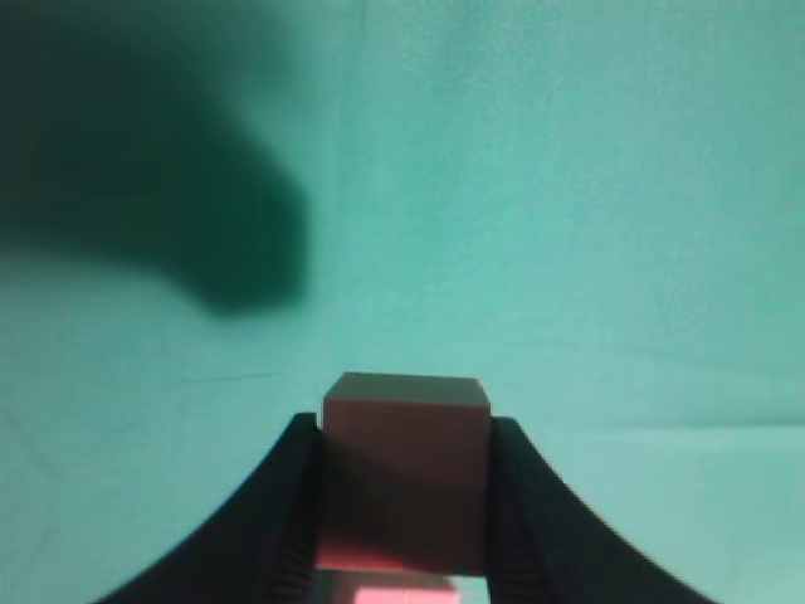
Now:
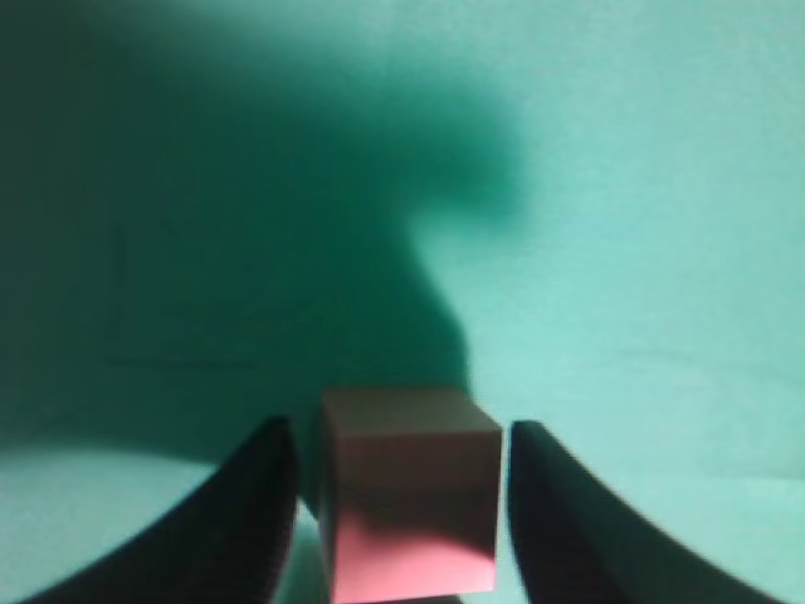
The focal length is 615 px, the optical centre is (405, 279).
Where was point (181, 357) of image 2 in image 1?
[213, 373]
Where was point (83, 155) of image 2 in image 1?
[138, 241]
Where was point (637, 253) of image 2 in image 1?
[526, 272]
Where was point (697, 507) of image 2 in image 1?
[593, 452]
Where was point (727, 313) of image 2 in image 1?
[597, 309]
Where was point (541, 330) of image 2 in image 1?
[464, 332]
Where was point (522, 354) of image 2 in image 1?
[452, 350]
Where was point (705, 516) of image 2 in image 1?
[599, 458]
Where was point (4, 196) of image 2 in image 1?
[87, 274]
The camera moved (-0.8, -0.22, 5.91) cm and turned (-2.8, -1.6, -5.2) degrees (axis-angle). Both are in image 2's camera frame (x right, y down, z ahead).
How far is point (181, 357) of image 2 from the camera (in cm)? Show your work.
In image 1: (213, 373)
Lens distortion: small
With the camera's turn undone = (213, 373) rotated by (2.8, 1.6, 5.2) degrees = (226, 325)
Disparity in x = 226 - 181 = 45 px
Pixels from centre = 226 - 405 = -179 px
Depth = (focal length * move right - pixels from centre * move ahead) / disparity = (615 * (-0.8) - (-179) * 5.91) / 45 = (-492 - (-1057.89)) / 45 = 565.89 / 45 = 12.6 cm
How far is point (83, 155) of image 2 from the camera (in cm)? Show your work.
In image 1: (138, 241)
Lens distortion: small
With the camera's turn undone = (138, 241) rotated by (2.8, 1.6, 5.2) degrees = (163, 188)
Disparity in x = 163 - 83 = 80 px
Pixels from centre = 163 - 405 = -242 px
Depth = (focal length * move right - pixels from centre * move ahead) / disparity = (615 * (-0.8) - (-242) * 5.91) / 80 = (-492 - (-1430.22)) / 80 = 938.22 / 80 = 11.7 cm
